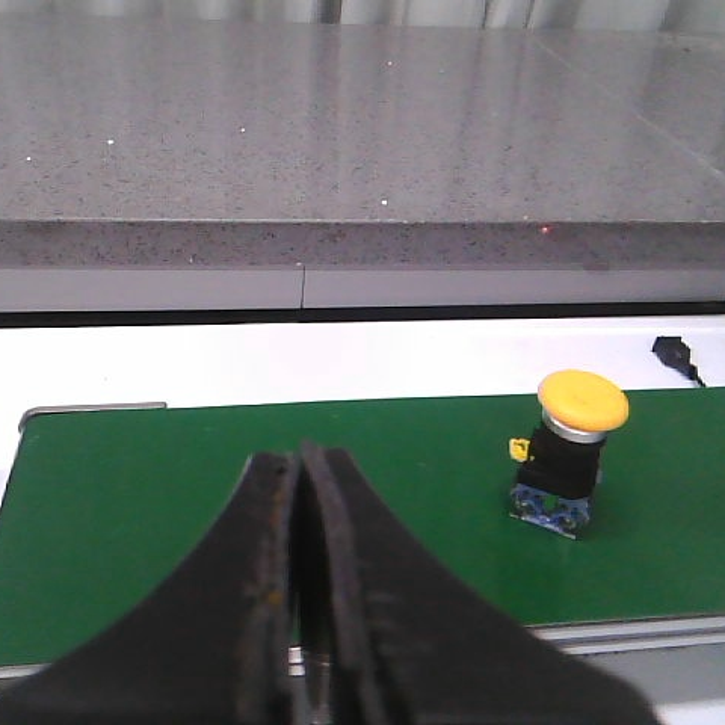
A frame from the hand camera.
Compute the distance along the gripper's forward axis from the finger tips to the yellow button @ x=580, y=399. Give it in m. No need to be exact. Roughly 0.21 meters ahead of the tips.
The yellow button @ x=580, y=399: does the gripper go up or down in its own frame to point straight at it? The gripper should go down.
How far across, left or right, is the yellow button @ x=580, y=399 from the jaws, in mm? That's 132 millimeters to the right.
